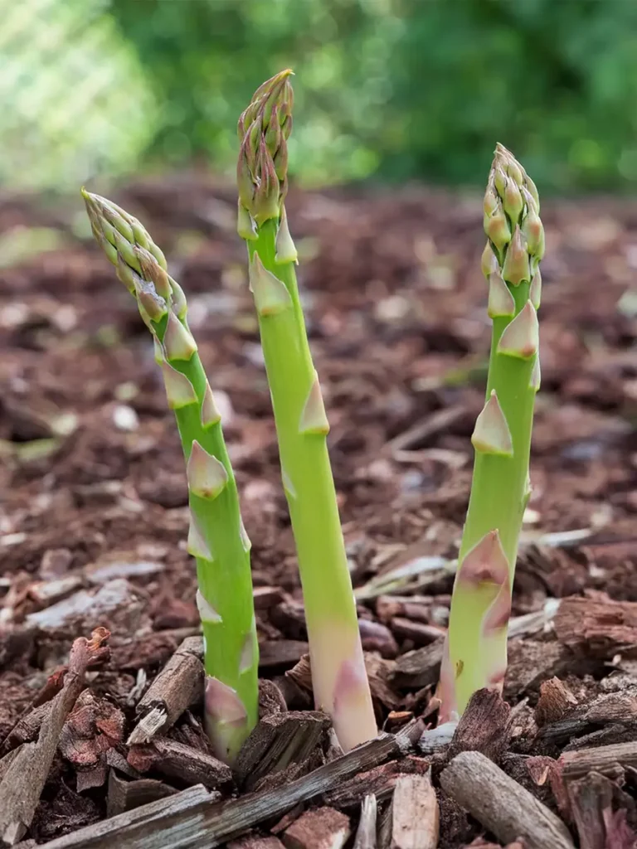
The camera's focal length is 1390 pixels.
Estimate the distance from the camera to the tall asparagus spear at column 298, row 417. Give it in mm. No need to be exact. 374 mm
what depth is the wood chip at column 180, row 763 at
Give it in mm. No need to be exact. 377 mm
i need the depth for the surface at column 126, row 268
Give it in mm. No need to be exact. 369 mm
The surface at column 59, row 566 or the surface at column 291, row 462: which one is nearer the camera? The surface at column 291, row 462
